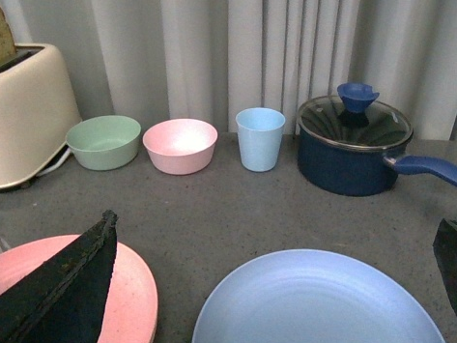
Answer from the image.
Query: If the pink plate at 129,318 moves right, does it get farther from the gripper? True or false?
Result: False
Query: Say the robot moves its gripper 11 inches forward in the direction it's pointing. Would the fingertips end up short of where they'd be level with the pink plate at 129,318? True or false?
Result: False
